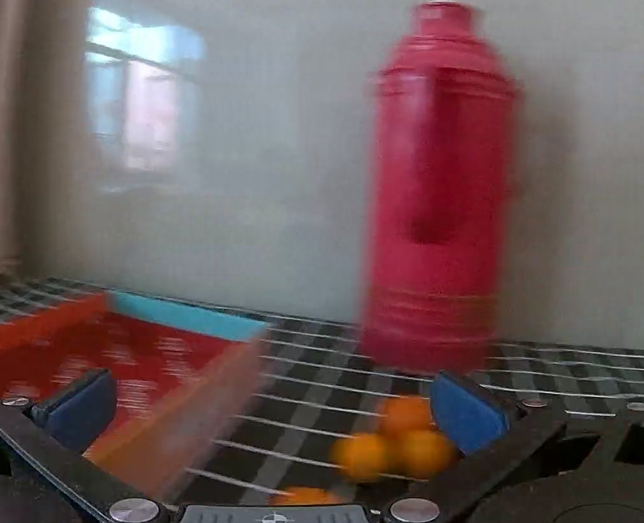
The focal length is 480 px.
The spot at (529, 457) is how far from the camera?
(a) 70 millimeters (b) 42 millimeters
a
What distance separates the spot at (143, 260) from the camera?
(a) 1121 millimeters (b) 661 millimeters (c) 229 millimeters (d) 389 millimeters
b
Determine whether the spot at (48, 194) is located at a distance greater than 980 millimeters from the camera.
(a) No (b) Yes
a
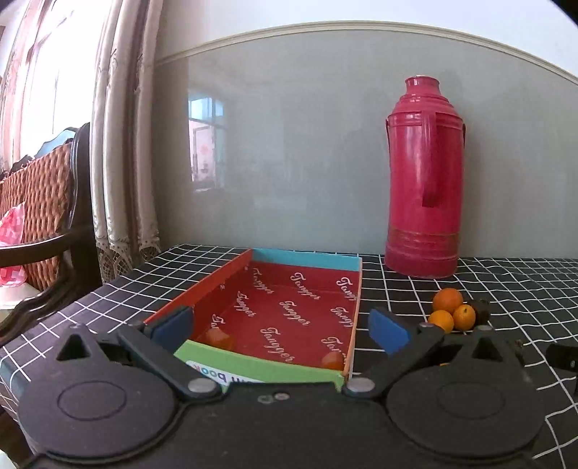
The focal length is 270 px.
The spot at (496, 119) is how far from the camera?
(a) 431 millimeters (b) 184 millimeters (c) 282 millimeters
a
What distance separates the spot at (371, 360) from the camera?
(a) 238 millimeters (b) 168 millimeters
a
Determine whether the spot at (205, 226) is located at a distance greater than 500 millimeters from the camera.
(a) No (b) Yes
b
